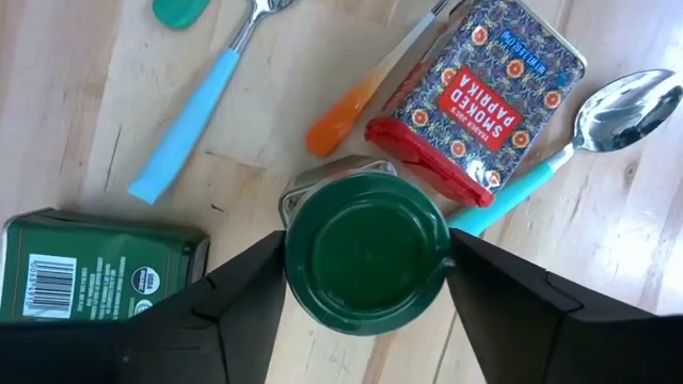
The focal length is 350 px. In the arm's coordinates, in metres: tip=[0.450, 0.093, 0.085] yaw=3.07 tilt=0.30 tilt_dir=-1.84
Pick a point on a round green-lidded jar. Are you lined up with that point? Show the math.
Round green-lidded jar: pixel (368, 240)
Going straight down, the gripper lands at: (374, 249)
Offset right in the picture ≈ -0.004 m
Offset up in the picture ≈ 0.007 m
Picture right, in the arm's axes = (cos(yaw), sin(yaw)) = (cos(3.07), sin(3.07)) = (-0.997, 0.072)
Picture up, in the arm's axes = (-sin(yaw), cos(yaw)) = (-0.072, -0.997)
Move = offset right × picture right + offset up × picture up = -0.004 × (-0.997, 0.072) + 0.007 × (-0.072, -0.997) = (0.003, -0.007) m
Target = tip + move = (0.450, 0.093) + (0.003, -0.007) = (0.453, 0.086) m
Length of the move = √(0.003² + (-0.007)²) = 0.008 m
Lined up (within 0.02 m)? 0.008 < 0.02, so yes
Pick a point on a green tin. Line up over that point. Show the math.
Green tin: pixel (91, 268)
Going straight down, the gripper lands at: (374, 249)
Offset right in the picture ≈ -0.122 m
Offset up in the picture ≈ -0.021 m
Picture right, in the arm's axes = (cos(yaw), sin(yaw)) = (cos(3.07), sin(3.07)) = (-0.997, 0.072)
Picture up, in the arm's axes = (-sin(yaw), cos(yaw)) = (-0.072, -0.997)
Move = offset right × picture right + offset up × picture up = -0.122 × (-0.997, 0.072) + (-0.021) × (-0.072, -0.997) = (0.123, 0.012) m
Target = tip + move = (0.450, 0.093) + (0.123, 0.012) = (0.573, 0.105) m
Length of the move = √(0.123² + 0.012²) = 0.124 m
Already lined up (within 0.02 m)? 0.124 ≥ 0.02, so no
